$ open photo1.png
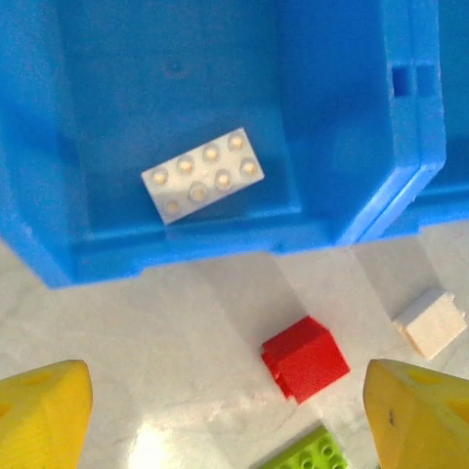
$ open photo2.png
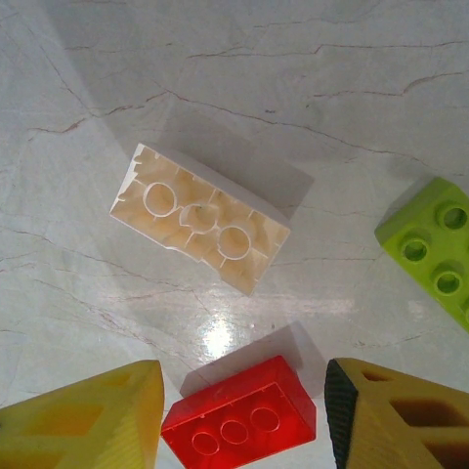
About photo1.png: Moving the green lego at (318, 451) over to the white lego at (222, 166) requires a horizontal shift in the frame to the left.
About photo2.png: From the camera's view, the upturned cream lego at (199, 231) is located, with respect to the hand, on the left.
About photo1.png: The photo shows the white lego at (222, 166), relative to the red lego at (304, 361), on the left.
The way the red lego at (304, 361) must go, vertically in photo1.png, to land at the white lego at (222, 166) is up.
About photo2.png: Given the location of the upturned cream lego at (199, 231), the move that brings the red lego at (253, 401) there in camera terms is 0.021 meters left, 0.071 meters up and 0.010 meters back.
